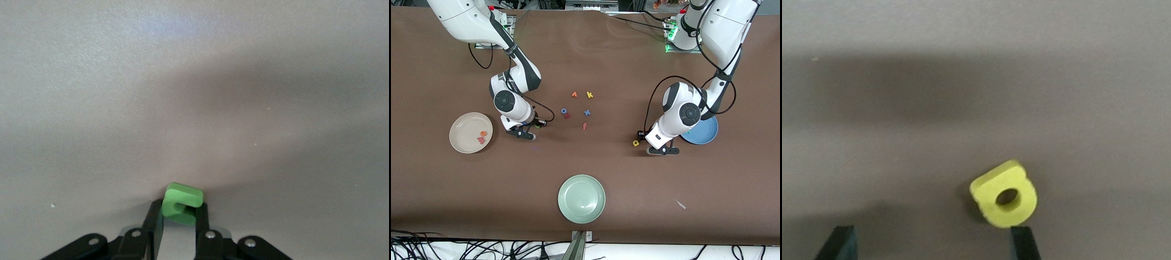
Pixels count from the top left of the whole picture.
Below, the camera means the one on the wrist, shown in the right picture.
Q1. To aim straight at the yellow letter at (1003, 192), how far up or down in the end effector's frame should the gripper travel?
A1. 10 millimetres up

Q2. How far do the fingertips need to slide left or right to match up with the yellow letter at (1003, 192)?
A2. 30 millimetres right

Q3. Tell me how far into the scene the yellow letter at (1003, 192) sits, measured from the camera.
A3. 196 millimetres

